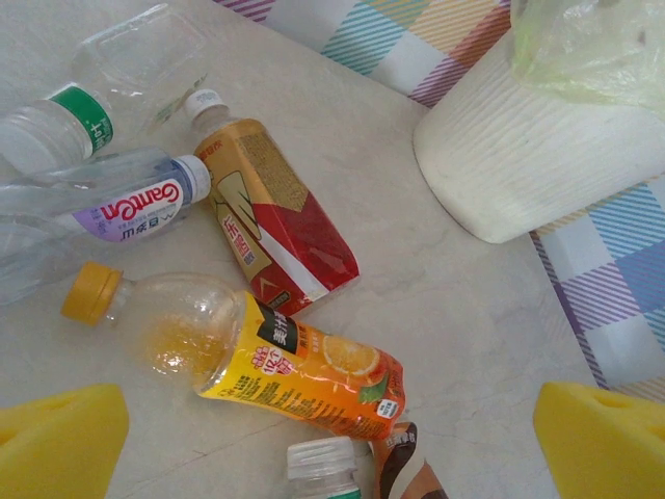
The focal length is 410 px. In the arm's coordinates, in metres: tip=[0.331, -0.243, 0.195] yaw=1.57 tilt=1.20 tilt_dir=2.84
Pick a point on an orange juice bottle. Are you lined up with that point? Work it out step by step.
Orange juice bottle: at (301, 369)
Spot straight below the gripper: (122, 485)
Gap right in the picture ~ 0.066 m
Gap up in the picture ~ 0.057 m
Picture right, in the arm's axes = (cos(yaw), sin(yaw)) = (cos(1.57), sin(1.57)) = (0.001, 1.000)
Picture up, in the arm's axes = (-sin(yaw), cos(yaw)) = (-1.000, 0.001)
Move = gap right * picture right + gap up * picture up = 0.066 * (0.001, 1.000) + 0.057 * (-1.000, 0.001) = (-0.057, 0.066) m
Target = tip + move = (0.331, -0.243) + (-0.057, 0.066) = (0.274, -0.177) m
Length of the move = sqrt((-0.057)**2 + 0.066**2) = 0.087 m
Lined up (within 0.02 m)? 0.087 >= 0.02, so no
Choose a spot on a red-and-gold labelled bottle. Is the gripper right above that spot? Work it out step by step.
Red-and-gold labelled bottle: at (275, 222)
Spot straight below the gripper: (122, 485)
Gap right in the picture ~ 0.037 m
Gap up in the picture ~ 0.147 m
Picture right, in the arm's axes = (cos(yaw), sin(yaw)) = (cos(1.57), sin(1.57)) = (0.001, 1.000)
Picture up, in the arm's axes = (-sin(yaw), cos(yaw)) = (-1.000, 0.001)
Move = gap right * picture right + gap up * picture up = 0.037 * (0.001, 1.000) + 0.147 * (-1.000, 0.001) = (-0.147, 0.037) m
Target = tip + move = (0.331, -0.243) + (-0.147, 0.037) = (0.184, -0.206) m
Length of the move = sqrt((-0.147)**2 + 0.037**2) = 0.152 m
Lined up (within 0.02 m)? 0.152 >= 0.02, so no
